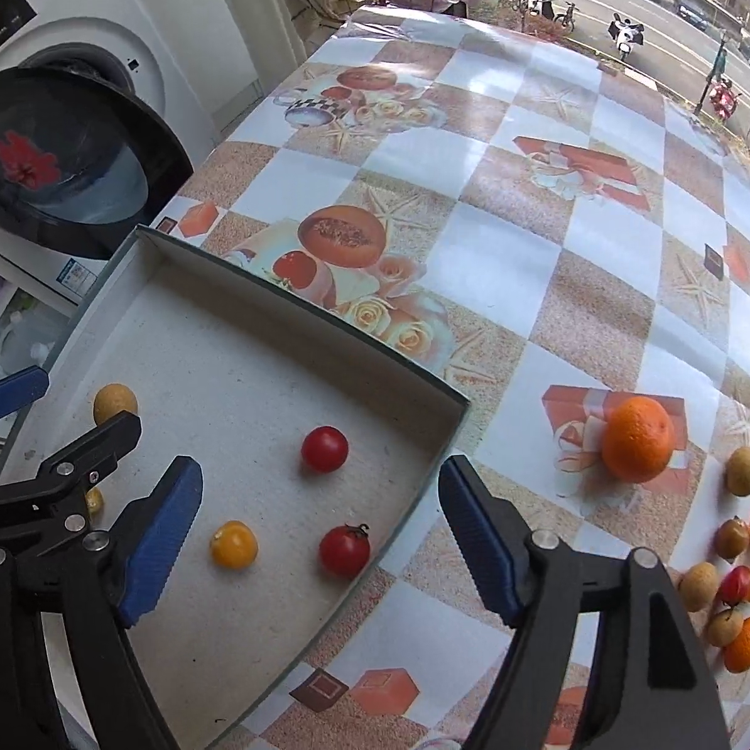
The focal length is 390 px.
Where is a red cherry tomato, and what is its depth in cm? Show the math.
Pixel: (326, 448)
Endpoints: (308, 466), (341, 432)
Apparent size = √((341 − 308)² + (466 − 432)²) = 47 px
Physical size ≈ 2.0 cm
Distance = focal length × physical size / apparent size = 390 × 2.0 / 47 = 16.6 cm
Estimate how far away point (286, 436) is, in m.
0.18
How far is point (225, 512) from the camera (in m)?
0.18
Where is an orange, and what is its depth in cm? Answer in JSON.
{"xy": [637, 445], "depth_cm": 11.7}
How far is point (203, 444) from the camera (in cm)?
18.9
